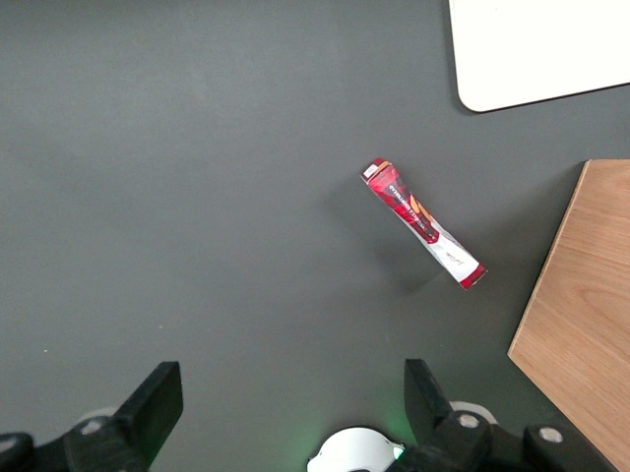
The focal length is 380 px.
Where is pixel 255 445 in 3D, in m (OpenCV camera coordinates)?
(-0.117, 0.386, 0.715)

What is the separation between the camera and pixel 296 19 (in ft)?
1.758

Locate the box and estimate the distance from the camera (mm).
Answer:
[424,223], 505 mm

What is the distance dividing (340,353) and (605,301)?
1.301 ft

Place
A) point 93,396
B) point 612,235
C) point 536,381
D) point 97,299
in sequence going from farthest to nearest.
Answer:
point 93,396
point 97,299
point 536,381
point 612,235

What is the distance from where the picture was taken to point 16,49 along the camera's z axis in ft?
1.772

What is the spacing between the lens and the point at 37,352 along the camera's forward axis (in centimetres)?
66.2

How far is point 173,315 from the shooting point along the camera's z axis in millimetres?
647

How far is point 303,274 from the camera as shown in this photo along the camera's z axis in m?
0.632

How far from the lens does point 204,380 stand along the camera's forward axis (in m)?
0.679

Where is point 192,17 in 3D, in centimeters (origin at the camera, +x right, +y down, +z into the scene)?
(-17.6, -31.6, 53.4)

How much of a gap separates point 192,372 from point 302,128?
18.14 inches

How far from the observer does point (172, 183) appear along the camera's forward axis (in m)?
0.591

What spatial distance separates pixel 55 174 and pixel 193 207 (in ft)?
0.706

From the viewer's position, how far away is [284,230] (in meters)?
0.613

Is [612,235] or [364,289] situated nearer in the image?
[612,235]

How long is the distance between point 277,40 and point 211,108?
0.136 meters
